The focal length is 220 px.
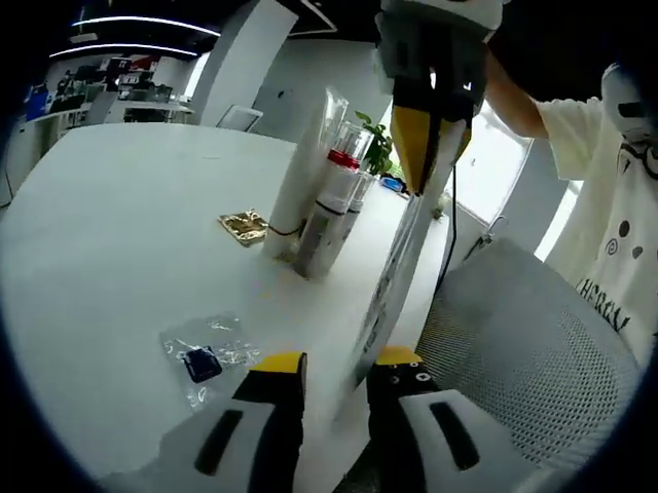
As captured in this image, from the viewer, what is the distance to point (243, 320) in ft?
0.498

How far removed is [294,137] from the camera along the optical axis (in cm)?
279.1

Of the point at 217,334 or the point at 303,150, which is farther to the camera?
the point at 303,150

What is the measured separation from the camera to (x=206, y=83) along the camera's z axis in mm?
1815

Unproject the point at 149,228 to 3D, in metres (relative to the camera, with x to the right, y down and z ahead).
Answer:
(-0.202, -0.019, 0.174)

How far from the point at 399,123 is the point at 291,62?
3.800 m

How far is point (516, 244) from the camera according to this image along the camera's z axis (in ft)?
0.960

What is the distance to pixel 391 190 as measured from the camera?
130.2cm

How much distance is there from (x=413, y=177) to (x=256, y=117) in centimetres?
153.5

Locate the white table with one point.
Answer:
[113, 216]

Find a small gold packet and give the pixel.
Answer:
[245,227]

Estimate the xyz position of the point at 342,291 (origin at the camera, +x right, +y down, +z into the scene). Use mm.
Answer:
(10, 51, 240)

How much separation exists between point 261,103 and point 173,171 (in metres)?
3.484

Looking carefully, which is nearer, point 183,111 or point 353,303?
point 353,303

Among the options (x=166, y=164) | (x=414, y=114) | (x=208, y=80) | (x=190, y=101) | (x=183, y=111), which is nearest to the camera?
(x=414, y=114)

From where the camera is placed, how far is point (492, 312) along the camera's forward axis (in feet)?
0.697

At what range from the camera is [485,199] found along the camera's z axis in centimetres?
196.1

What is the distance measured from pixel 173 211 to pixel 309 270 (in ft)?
0.632

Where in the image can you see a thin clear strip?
(396,267)

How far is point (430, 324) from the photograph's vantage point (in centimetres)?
26.6

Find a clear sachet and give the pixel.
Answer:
(204,352)
